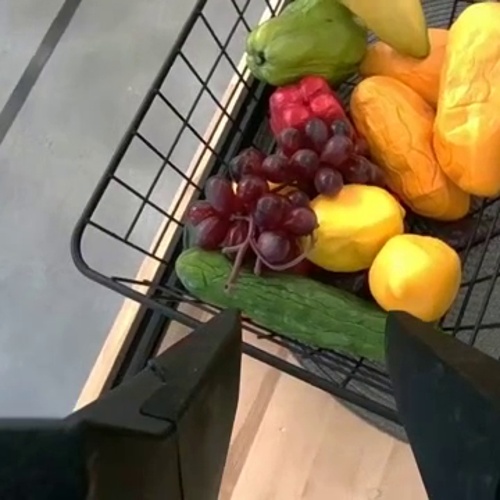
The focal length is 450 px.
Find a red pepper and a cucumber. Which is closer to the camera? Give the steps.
Red pepper: pixel (300, 102), depth ≈ 30.7 cm
Cucumber: pixel (300, 307), depth ≈ 26.9 cm
Depths: 26.9 < 30.7
Answer: cucumber
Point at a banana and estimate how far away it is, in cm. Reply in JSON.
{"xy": [386, 25], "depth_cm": 29.7}
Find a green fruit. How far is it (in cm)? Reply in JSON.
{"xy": [310, 42], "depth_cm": 30.6}
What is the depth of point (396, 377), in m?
0.099
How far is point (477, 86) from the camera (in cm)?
25.6
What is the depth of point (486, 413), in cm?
6.4
